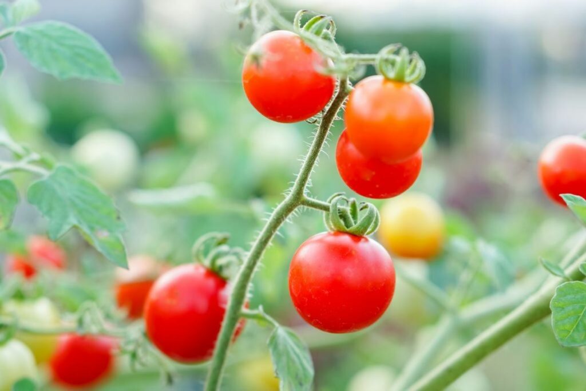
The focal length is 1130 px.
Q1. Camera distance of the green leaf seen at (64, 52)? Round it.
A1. 12 inches

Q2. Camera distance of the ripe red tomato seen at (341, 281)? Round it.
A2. 11 inches

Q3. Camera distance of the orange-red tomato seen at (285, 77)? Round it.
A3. 10 inches

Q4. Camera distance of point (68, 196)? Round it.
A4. 12 inches

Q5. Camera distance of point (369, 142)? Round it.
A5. 10 inches

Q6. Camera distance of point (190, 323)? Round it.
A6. 13 inches

